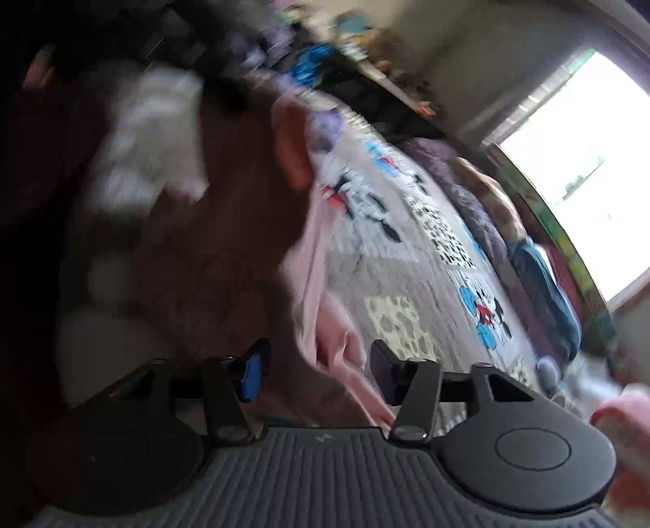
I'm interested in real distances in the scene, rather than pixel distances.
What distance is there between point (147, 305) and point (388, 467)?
22.0cm

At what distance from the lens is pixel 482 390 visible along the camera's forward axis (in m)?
0.07

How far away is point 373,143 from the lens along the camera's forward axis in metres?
0.98

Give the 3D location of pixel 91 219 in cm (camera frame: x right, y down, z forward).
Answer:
(-20.8, -4.8, 21.2)

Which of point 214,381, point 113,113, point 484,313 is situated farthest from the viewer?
point 484,313

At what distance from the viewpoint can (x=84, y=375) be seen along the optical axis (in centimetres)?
15.1

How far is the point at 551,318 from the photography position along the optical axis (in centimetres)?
97.7

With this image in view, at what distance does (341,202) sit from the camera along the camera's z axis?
0.52 metres

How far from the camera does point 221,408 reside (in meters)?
0.06

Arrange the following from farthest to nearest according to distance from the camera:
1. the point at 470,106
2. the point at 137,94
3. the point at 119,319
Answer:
the point at 470,106 → the point at 137,94 → the point at 119,319

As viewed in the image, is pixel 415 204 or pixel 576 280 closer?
pixel 415 204

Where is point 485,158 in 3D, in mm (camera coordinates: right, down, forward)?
(1005, -703, 1563)

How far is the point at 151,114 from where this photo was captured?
33.5 cm

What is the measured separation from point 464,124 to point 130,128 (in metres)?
1.89

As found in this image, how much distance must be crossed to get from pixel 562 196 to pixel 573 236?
0.824 feet

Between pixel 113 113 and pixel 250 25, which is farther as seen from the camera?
pixel 250 25

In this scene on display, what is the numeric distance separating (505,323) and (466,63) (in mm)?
1895

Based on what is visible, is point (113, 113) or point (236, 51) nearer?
point (113, 113)

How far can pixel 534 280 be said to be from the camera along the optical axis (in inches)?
41.08

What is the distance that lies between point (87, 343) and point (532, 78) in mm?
2165

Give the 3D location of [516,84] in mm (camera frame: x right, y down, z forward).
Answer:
(1190, -1153, 1289)

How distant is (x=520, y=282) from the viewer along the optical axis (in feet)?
3.53

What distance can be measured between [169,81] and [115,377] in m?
0.50
